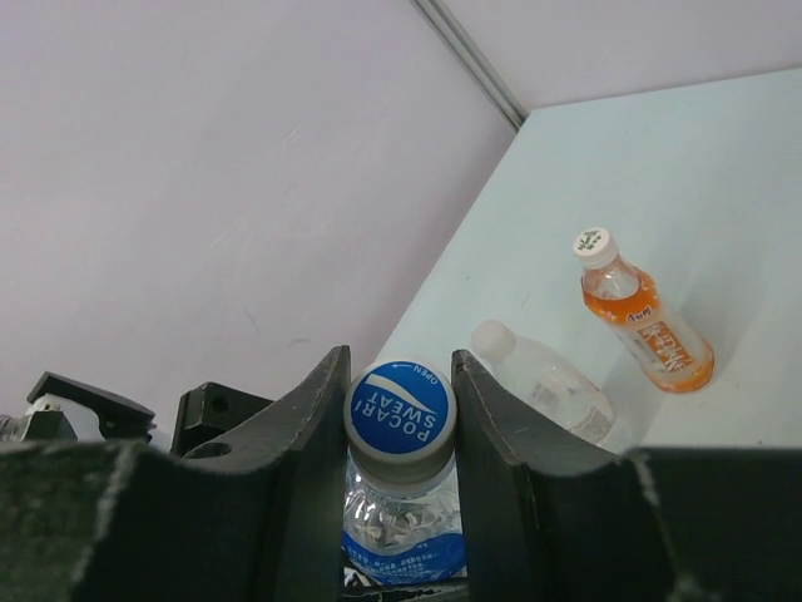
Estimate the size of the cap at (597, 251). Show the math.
Actual size ≈ 3.1 cm
Edge pixels: (584, 231), (606, 264)
Apparent size = sqrt((606 - 584)^2 + (264 - 231)^2) = 40 px
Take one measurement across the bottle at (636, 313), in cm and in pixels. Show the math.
Actual size ≈ 4.9 cm
Edge pixels: (615, 333), (658, 295)
Apparent size = sqrt((658 - 615)^2 + (333 - 295)^2) = 57 px
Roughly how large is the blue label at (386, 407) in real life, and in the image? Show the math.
Actual size ≈ 2.4 cm
Edge pixels: (351, 407), (449, 407)
Apparent size = 449 - 351 = 98 px
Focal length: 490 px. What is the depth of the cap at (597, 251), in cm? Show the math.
Distance from the camera = focal length * actual size / apparent size = 490 * 3.1 / 40 = 38.0 cm
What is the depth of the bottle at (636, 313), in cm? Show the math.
Distance from the camera = focal length * actual size / apparent size = 490 * 4.9 / 57 = 42.1 cm
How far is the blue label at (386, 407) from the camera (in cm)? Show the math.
Distance from the camera = focal length * actual size / apparent size = 490 * 2.4 / 98 = 12.0 cm
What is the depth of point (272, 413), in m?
0.095
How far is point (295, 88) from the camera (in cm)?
76.9
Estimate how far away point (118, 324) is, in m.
0.710
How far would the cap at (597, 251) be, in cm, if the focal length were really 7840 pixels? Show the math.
Distance from the camera = focal length * actual size / apparent size = 7840 * 3.1 / 40 = 607.6 cm
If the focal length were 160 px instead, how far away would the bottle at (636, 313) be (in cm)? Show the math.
Distance from the camera = focal length * actual size / apparent size = 160 * 4.9 / 57 = 13.8 cm
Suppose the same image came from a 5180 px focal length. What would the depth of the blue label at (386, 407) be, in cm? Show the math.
Distance from the camera = focal length * actual size / apparent size = 5180 * 2.4 / 98 = 126.9 cm
